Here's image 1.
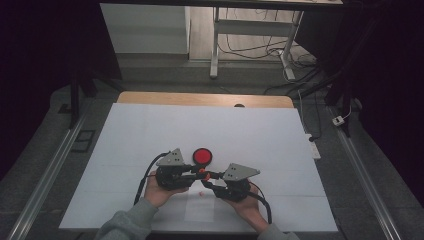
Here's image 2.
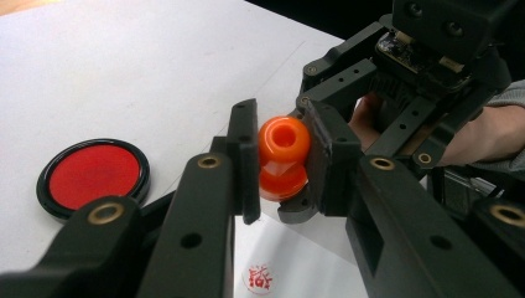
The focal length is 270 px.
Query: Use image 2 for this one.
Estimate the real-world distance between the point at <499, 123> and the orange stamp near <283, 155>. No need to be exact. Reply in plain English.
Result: Somewhere around 17 cm.
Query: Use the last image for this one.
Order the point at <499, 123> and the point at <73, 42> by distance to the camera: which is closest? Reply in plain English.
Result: The nearer one is the point at <499, 123>.
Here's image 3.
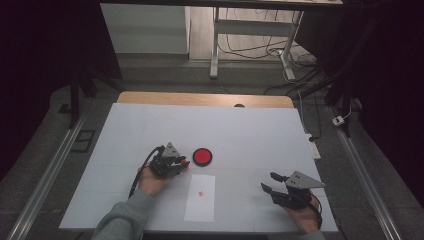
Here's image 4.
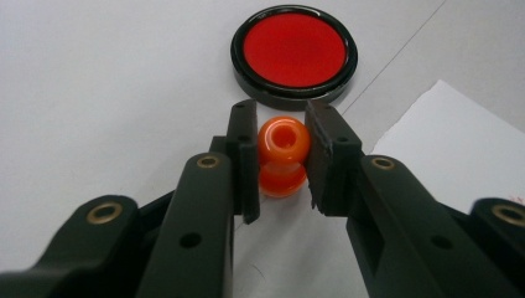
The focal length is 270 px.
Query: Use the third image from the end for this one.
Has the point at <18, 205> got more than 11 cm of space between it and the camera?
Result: Yes
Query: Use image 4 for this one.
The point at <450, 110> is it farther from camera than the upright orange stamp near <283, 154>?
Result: Yes
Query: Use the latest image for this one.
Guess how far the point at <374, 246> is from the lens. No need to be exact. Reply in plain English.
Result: I'd estimate 7 cm.
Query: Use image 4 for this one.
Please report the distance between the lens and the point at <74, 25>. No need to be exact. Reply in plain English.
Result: Its depth is about 16 cm.
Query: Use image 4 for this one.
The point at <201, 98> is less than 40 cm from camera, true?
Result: Yes
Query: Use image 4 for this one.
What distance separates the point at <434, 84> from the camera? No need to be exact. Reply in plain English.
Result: Roughly 15 cm.
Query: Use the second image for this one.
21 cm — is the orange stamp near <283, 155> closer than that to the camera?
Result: Yes
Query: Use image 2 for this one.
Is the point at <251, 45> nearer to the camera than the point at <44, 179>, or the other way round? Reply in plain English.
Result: It's the point at <44, 179>.
